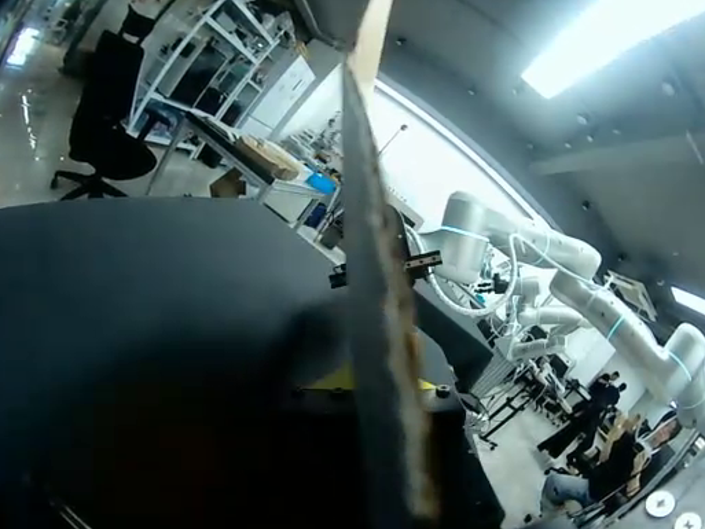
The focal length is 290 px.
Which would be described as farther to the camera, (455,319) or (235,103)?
(235,103)

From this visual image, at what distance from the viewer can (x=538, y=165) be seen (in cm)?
358.6

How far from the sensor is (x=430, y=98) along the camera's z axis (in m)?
4.07

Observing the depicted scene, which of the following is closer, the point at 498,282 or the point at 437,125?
the point at 498,282

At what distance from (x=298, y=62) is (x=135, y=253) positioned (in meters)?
4.00

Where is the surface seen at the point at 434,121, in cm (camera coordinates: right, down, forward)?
(136.5, -241.6, 430.9)

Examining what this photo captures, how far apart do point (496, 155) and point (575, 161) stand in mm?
1654

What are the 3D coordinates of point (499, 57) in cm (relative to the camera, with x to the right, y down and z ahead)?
(172.2, -250.0, 246.2)

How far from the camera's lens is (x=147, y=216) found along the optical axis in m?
0.35

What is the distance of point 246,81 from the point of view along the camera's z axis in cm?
277.8

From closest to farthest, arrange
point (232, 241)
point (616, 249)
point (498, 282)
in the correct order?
point (232, 241) → point (498, 282) → point (616, 249)

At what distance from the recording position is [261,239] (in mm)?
582

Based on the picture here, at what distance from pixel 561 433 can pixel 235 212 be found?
3567mm

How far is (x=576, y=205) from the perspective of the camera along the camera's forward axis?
399.5 cm

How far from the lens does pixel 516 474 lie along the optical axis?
66.30 inches

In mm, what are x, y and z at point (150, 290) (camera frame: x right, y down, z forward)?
(-219, 29, 256)

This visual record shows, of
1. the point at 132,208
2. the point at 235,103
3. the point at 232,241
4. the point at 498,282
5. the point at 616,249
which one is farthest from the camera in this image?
the point at 616,249

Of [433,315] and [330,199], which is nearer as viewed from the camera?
[433,315]

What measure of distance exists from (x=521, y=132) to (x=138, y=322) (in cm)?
500.7

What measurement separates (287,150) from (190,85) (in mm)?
2347

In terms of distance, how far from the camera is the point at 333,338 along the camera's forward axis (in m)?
0.45

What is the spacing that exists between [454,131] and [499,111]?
0.84 meters

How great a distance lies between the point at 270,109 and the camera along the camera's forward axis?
139.93 inches
